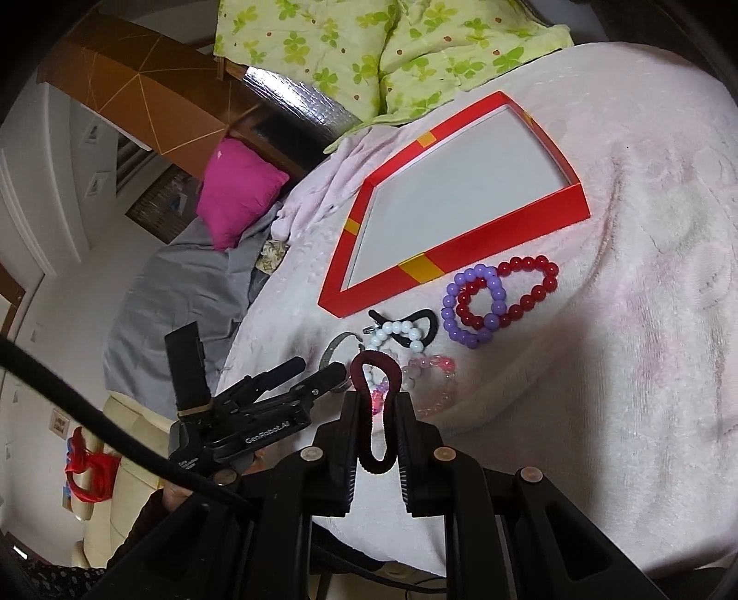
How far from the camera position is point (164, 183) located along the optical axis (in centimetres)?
329.5

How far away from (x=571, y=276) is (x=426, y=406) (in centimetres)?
12.1

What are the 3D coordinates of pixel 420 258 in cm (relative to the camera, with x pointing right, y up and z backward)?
(3.4, 5.0, -20.5)

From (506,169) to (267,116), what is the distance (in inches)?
43.98

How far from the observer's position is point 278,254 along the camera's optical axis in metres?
0.77

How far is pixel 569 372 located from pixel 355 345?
190mm

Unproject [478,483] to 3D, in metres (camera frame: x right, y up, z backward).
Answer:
(0.027, -0.041, -0.063)

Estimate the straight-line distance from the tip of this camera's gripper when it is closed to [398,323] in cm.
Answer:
9.1

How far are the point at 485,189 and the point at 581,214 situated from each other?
4.15 inches

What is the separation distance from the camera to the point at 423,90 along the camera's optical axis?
559 mm

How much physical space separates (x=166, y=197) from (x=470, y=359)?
5124 mm

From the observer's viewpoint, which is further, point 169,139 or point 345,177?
point 169,139

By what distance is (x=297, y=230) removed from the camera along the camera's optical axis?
0.74 meters

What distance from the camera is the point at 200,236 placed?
0.95 meters

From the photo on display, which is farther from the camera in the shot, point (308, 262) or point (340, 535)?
point (308, 262)

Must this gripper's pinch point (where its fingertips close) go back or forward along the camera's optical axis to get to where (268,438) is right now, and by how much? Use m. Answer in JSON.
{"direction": "forward", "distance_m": 0.051}

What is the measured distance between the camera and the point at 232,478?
0.216 ft

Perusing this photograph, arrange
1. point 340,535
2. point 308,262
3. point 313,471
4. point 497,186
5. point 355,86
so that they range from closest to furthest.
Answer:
point 313,471 < point 340,535 < point 497,186 < point 308,262 < point 355,86

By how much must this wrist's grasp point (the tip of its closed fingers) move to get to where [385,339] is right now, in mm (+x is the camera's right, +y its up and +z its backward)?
(8, 25, -99)

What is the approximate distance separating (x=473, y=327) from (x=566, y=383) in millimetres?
71

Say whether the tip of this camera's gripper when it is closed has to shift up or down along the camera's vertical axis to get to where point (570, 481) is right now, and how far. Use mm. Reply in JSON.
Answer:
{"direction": "down", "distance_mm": 35}

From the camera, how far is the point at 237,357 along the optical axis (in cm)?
59.9

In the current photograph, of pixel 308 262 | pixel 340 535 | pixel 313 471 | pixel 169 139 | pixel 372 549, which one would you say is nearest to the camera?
pixel 313 471

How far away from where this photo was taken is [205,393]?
17.1 cm

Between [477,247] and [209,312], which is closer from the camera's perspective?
[477,247]

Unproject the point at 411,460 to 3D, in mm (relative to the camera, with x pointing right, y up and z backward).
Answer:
(11, -38, -74)

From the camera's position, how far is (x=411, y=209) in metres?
0.30
